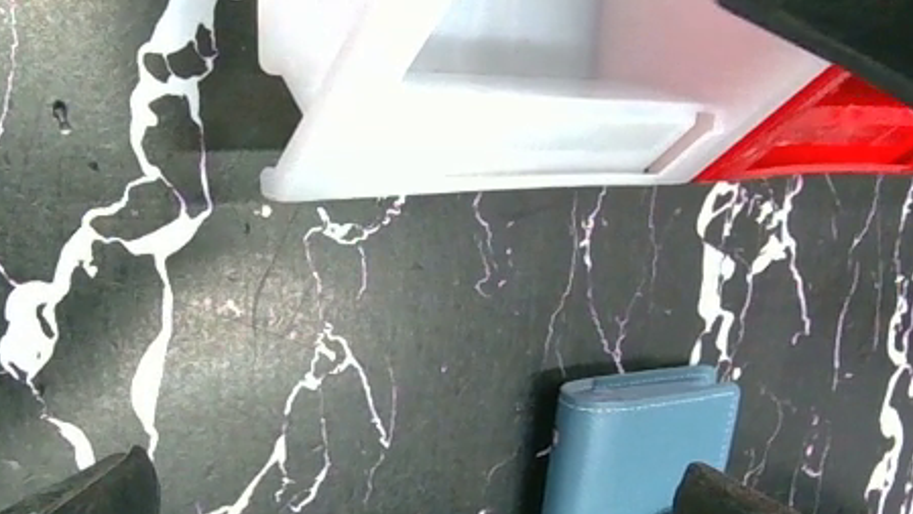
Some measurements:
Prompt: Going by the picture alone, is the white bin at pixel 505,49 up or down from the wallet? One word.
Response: Up

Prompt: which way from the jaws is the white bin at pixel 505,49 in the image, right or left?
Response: Right

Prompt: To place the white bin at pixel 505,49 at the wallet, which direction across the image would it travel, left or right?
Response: Right

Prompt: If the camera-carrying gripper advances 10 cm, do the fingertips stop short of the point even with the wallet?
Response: No

